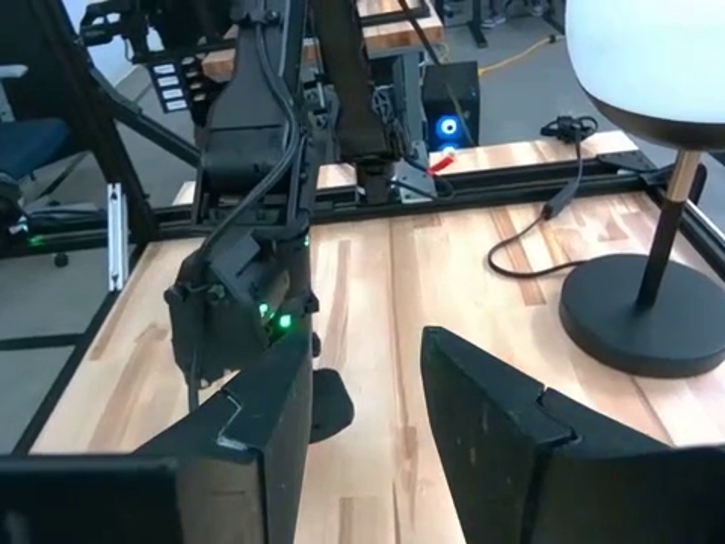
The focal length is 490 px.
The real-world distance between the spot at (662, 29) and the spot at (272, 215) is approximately 10.0in.
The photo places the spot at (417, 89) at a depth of 67.5in.
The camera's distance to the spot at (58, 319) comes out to 76.6in.
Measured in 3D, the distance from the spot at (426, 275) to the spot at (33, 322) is 77.9in.
